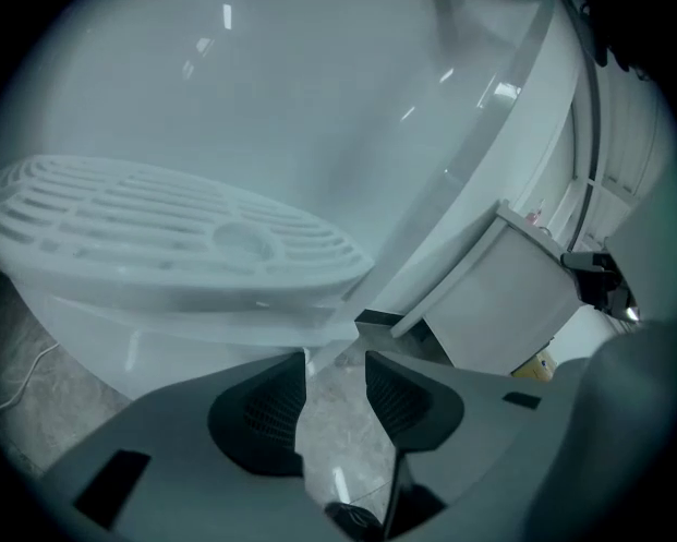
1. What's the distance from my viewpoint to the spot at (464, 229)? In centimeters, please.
About 53.8 cm
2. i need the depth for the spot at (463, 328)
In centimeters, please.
About 56.1 cm
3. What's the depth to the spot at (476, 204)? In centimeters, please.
About 47.1 cm
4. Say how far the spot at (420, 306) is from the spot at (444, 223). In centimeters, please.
About 41.1 cm
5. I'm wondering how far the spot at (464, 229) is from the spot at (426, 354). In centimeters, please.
About 70.0 cm
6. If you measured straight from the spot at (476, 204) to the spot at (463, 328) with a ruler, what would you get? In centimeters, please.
About 48.9 cm
